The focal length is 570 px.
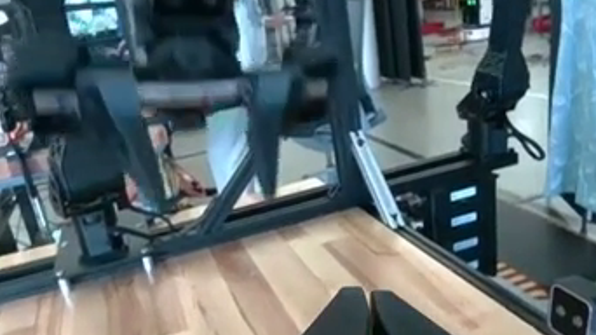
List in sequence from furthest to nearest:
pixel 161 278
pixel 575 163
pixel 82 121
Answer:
pixel 575 163 > pixel 161 278 > pixel 82 121

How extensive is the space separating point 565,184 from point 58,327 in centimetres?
235.7

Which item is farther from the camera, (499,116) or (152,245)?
(499,116)

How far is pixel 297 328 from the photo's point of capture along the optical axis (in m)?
0.543

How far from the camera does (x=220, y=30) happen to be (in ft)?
1.120

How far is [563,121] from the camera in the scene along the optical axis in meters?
2.427

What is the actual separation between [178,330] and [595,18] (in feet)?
6.865

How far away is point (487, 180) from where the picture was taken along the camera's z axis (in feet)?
2.860

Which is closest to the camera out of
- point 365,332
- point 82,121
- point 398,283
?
point 365,332

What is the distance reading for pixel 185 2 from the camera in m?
0.317

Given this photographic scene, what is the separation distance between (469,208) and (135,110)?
2.210 ft

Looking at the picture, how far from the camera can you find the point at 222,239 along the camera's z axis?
78.1 cm

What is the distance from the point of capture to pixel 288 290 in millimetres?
623

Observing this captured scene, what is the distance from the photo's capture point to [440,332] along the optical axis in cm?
8.3

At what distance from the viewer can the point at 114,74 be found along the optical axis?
0.302 m

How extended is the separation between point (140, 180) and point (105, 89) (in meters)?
0.049

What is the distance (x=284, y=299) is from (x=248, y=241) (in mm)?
188

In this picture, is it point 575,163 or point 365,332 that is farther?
point 575,163

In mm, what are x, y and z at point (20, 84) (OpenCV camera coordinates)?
(-141, -41, 294)

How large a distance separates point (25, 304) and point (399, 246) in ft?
1.540

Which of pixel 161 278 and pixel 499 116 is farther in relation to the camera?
pixel 499 116

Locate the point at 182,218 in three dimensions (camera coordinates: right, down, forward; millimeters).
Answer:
(-173, 78, 846)

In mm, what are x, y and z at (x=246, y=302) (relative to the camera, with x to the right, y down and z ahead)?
(-57, 149, 612)
